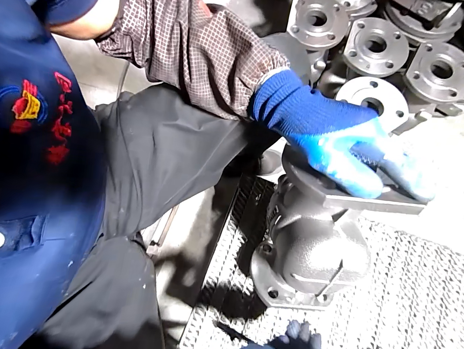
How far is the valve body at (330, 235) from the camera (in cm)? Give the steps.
Edges: (304, 158), (261, 300)
Physical size ≈ 22.5 cm
Size in pixels = sqrt((304 - 261)^2 + (300 - 158)^2) = 148 px
Focal length ≈ 220 px
Distance from the camera = focal length * physical size / size in pixels = 220 * 22.5 / 148 = 33.4 cm
